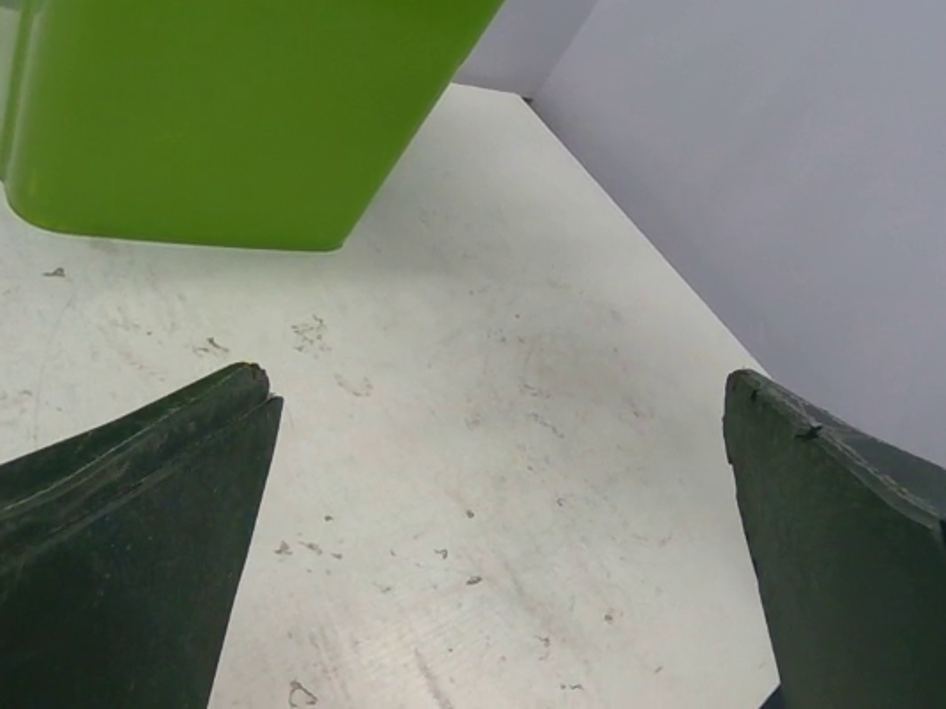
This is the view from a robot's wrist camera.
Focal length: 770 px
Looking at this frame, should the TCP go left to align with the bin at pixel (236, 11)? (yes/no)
Yes.
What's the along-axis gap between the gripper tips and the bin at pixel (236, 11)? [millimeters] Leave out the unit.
279
